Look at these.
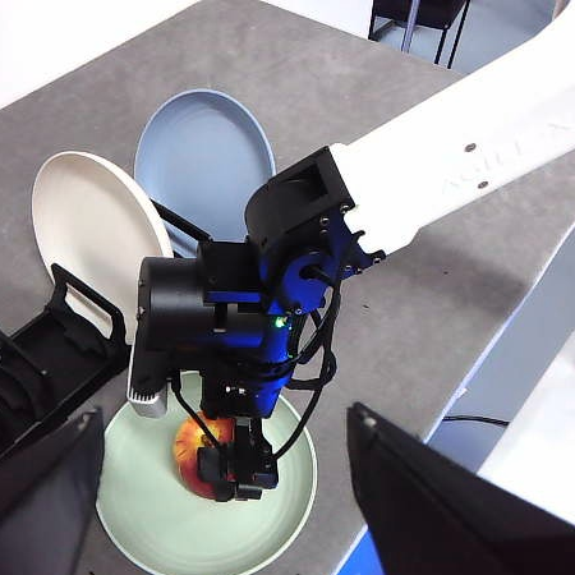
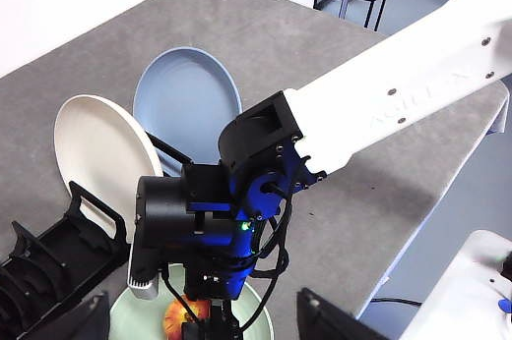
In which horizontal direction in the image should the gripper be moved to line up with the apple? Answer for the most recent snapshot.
left
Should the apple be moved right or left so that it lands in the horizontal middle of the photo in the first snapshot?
right
